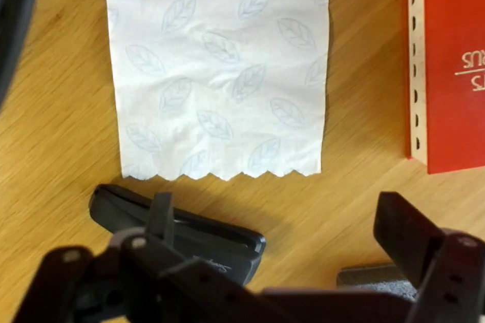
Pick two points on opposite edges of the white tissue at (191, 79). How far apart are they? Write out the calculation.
Real size ≈ 19.3 cm
Endpoints: (113, 79), (325, 79)
Size in the image = 325 − 113 = 212 px
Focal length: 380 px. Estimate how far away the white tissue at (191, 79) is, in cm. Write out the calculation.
Distance from the camera = focal length × real size / size in the image = 380 × 19.3 / 212 = 34.6 cm
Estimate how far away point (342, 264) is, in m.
0.39
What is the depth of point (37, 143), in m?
0.35
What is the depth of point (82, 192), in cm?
36.4
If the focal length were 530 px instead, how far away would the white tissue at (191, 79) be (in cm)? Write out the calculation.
Distance from the camera = focal length × real size / size in the image = 530 × 19.3 / 212 = 48.2 cm
